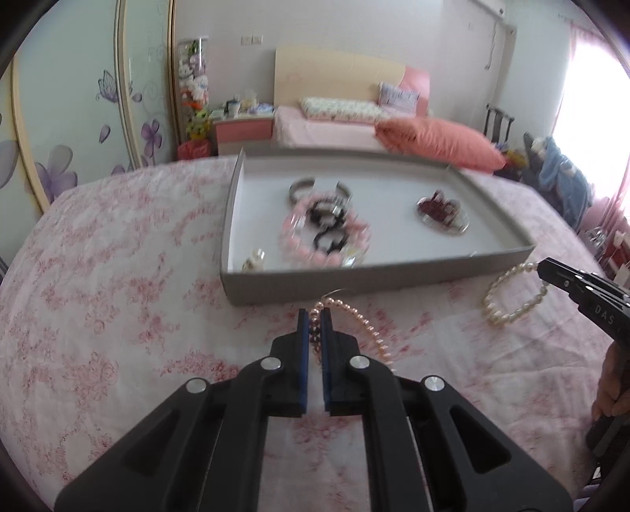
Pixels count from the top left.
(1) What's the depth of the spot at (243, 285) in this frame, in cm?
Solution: 14.8 cm, roughly.
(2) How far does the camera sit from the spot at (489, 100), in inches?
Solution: Around 76.9 in.
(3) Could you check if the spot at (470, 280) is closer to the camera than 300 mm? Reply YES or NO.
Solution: YES
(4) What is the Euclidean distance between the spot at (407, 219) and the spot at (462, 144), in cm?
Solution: Just about 119.0 cm.
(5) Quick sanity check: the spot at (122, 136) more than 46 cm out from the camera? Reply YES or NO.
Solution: YES
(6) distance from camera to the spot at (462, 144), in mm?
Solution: Depth: 1030 mm.
